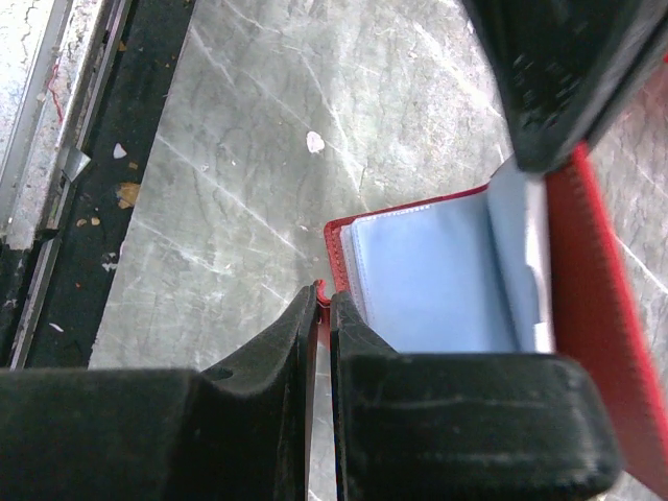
I'd like to know how much farther the spot at pixel (293, 114) is than the spot at pixel (630, 453) from where the camera is. In centimeters, please.
Answer:
Roughly 9.2 cm.
nearer the camera? the spot at pixel (378, 228) or the spot at pixel (55, 269)
Answer:
The spot at pixel (378, 228).
What's the camera's distance to the spot at pixel (211, 117)? In centimeters, please.
Answer:
Roughly 19.6 cm.
What is the direct line distance between the spot at pixel (378, 228) and the spot at pixel (211, 117)? In centimeters, please.
Answer:
Roughly 9.7 cm.
The spot at pixel (32, 247) is how far from the camera? In centimeters, please.
Answer:
Roughly 18.7 cm.
Distance of the spot at pixel (445, 231) from the lens? In centimeters, please.
Answer:
Roughly 17.0 cm.
Please compute the straight-line distance between the spot at pixel (630, 453) and the spot at pixel (55, 269). In centimeters, please.
Answer:
Roughly 24.7 cm.
